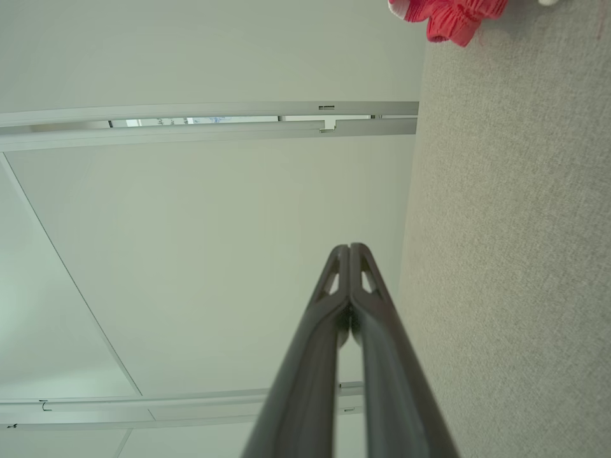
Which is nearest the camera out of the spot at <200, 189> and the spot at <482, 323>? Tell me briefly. The spot at <482, 323> is closest.
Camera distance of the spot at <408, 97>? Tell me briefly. I'd say 69.2 centimeters.
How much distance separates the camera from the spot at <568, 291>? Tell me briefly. About 15.3 centimeters from the camera.
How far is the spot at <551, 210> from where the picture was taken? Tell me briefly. Somewhere near 16.2 centimeters.
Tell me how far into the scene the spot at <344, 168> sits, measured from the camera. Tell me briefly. Maybe 78.5 centimeters.
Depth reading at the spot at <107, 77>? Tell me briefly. The camera is 70.8 centimeters from the spot at <107, 77>.
